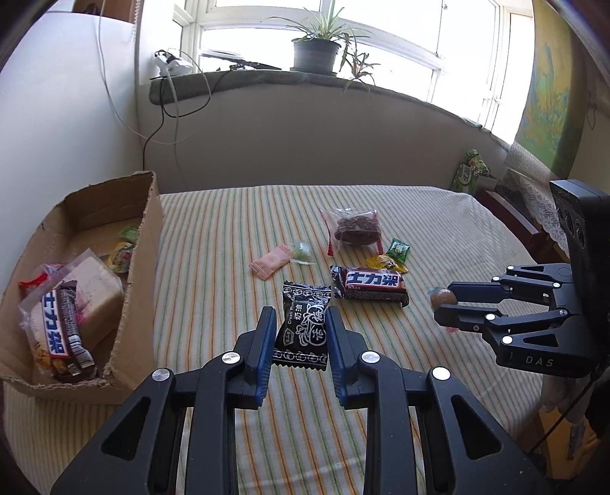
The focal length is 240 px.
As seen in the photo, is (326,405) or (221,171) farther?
(221,171)

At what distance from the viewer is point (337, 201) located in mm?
340

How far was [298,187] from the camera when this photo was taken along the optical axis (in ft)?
1.186

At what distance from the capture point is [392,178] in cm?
76.9

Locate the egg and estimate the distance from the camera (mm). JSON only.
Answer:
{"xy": [442, 297], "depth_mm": 165}

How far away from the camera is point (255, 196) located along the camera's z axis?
1.063ft

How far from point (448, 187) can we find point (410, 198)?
0.701 metres

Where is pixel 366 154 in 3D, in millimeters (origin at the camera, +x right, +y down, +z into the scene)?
(212, -319, 685)

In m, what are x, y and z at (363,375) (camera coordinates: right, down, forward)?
(0.022, 0.044, 0.074)

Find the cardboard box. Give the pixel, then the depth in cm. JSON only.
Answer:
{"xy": [145, 244], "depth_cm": 16.8}

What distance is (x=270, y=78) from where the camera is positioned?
48.5 cm

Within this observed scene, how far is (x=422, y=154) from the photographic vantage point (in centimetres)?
72.8

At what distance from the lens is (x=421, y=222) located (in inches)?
12.73

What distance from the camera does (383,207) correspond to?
0.342 meters

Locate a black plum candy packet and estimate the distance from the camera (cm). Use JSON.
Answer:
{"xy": [301, 335], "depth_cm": 10.8}

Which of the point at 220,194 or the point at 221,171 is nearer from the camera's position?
the point at 220,194

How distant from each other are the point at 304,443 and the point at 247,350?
0.093 metres

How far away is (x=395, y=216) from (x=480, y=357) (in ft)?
0.759

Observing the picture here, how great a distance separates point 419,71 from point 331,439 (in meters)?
1.896

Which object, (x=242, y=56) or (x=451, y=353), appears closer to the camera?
(x=451, y=353)
